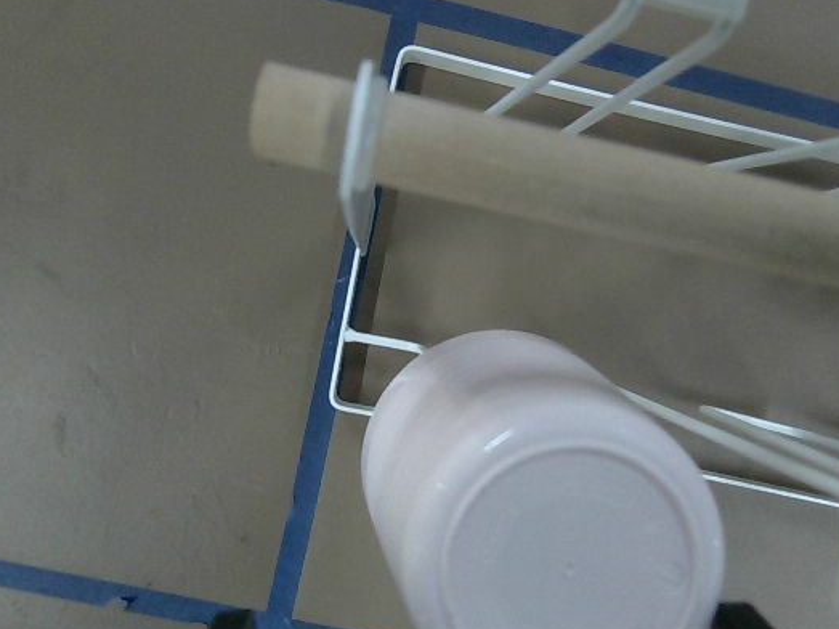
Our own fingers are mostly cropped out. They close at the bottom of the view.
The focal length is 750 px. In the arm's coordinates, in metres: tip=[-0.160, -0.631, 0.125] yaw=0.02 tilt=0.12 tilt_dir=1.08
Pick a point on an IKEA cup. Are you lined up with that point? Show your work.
IKEA cup: pixel (549, 589)
Going straight down, the gripper lands at: (478, 623)
Offset right in the image ≈ 0.008 m
Offset up in the image ≈ 0.018 m
Image right, in the arm's axes = (cos(yaw), sin(yaw)) = (cos(0.02), sin(0.02)) = (1.000, 0.020)
Image up, in the arm's axes = (-sin(yaw), cos(yaw)) = (-0.020, 1.000)
Move = offset right × image right + offset up × image up = 0.008 × (1.000, 0.020) + 0.018 × (-0.020, 1.000) = (0.008, 0.018) m
New position = tip + move = (-0.160, -0.631) + (0.008, 0.018) = (-0.152, -0.613) m
Distance to move = √(0.008² + 0.018²) = 0.01970 m
Lined up (within 0.02 m)? 0.01970 < 0.02, so yes
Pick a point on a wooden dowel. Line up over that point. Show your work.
Wooden dowel: pixel (581, 169)
Going straight down, the gripper lands at: (478, 623)
Offset right in the image ≈ 0.010 m
Offset up in the image ≈ 0.084 m
Image right, in the arm's axes = (cos(yaw), sin(yaw)) = (cos(0.02), sin(0.02)) = (1.000, 0.020)
Image up, in the arm's axes = (-sin(yaw), cos(yaw)) = (-0.020, 1.000)
Move = offset right × image right + offset up × image up = 0.010 × (1.000, 0.020) + 0.084 × (-0.020, 1.000) = (0.008, 0.084) m
New position = tip + move = (-0.160, -0.631) + (0.008, 0.084) = (-0.152, -0.547) m
Distance to move = √(0.008² + 0.084²) = 0.084 m
Lined up already (within 0.02 m)? 0.084 ≥ 0.02, so no
